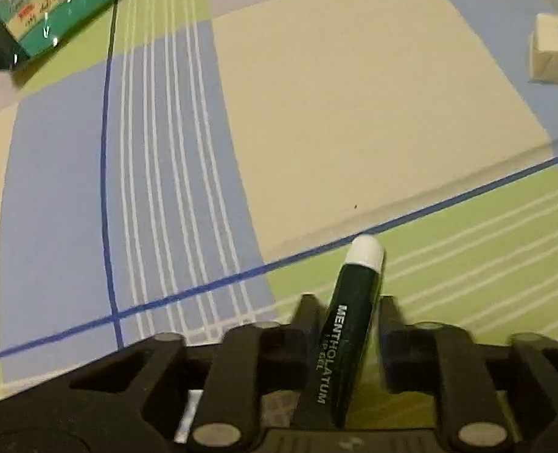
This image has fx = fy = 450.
Query: Which has more distance from the camera: the spot at pixel 268,440 or the spot at pixel 70,205? Answer in JSON.
Result: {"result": "spot at pixel 70,205"}
Query: Distance from camera to the spot at pixel 481,239: does it exceed 0.09 meters? Answer in JSON.
Result: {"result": true}
Query: I need to know which is nearer the camera, the spot at pixel 467,189 or the spot at pixel 7,95. Answer in JSON.
Result: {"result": "spot at pixel 467,189"}
Query: Calculate the distance from the spot at pixel 268,440 to the spot at pixel 70,205. I need it in m. Answer in JSON.
Result: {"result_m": 0.199}
Query: Estimate how far from the lens the spot at pixel 33,340 is. I need it in m. Answer in JSON.
Result: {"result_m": 0.196}
